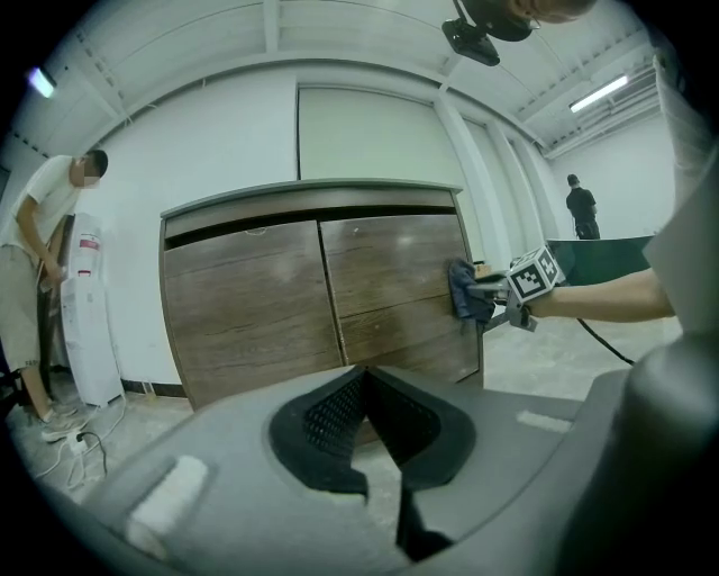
Point <209, 298> lies at roughly 10.6in from the camera.
The distance of point <357, 167> from point <331, 339> is about 47.7in.
Point <312, 307> sits 12.5in from the camera.
Of point <511, 299> and point <447, 379>, the more distant from the viewpoint is point <447, 379>.
In this photo, of point <331, 339> and point <357, 167>, the one closer to the camera is point <331, 339>.
